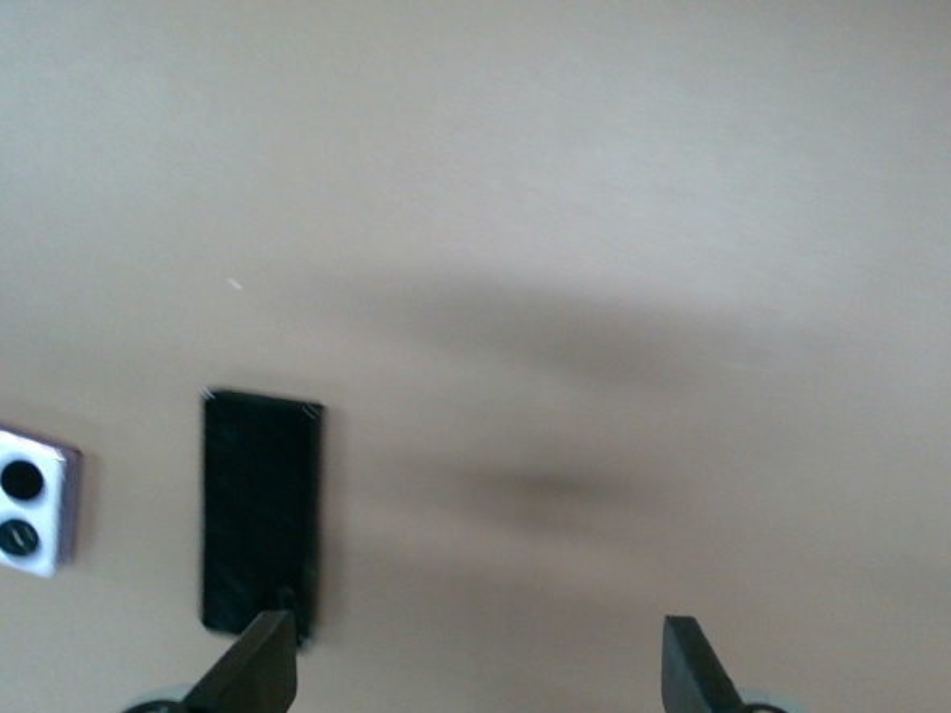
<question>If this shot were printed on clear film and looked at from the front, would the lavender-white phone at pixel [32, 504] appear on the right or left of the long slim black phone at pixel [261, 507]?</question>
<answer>Left</answer>
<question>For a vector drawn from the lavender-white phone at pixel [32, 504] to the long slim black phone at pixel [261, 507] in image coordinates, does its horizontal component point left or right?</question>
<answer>Right</answer>
